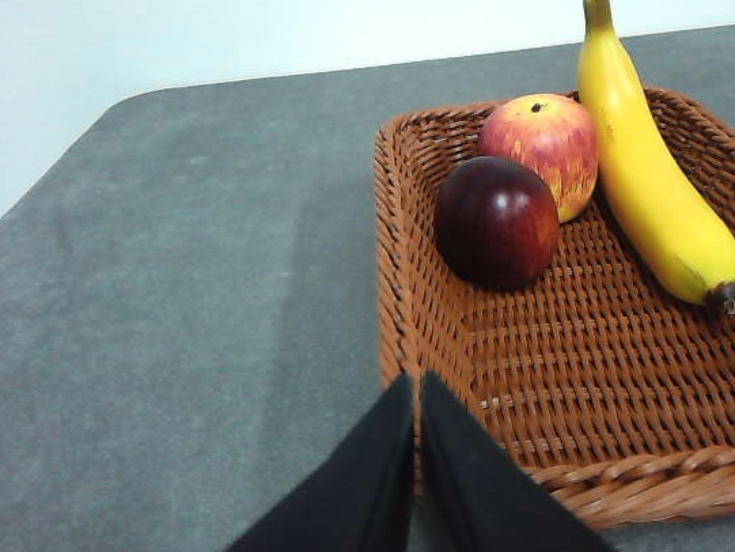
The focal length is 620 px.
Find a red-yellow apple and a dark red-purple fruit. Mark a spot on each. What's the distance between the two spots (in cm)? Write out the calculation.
Red-yellow apple: at (545, 132), depth ≈ 33.2 cm
Dark red-purple fruit: at (496, 218), depth ≈ 29.3 cm
Gap across the image ≈ 5.7 cm
Depth gap = 33.2 - 29.3 = 3.9 cm
Distance = sqrt(gap across the image^2 + depth gap^2) = sqrt(5.7^2 + 3.9^2) = 6.9 cm
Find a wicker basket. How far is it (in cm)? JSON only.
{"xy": [650, 408], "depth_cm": 25.1}
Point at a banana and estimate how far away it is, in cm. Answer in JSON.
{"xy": [677, 234], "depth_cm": 28.8}
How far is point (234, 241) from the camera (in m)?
0.399
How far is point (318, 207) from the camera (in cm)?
42.9
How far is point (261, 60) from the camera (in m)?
0.682
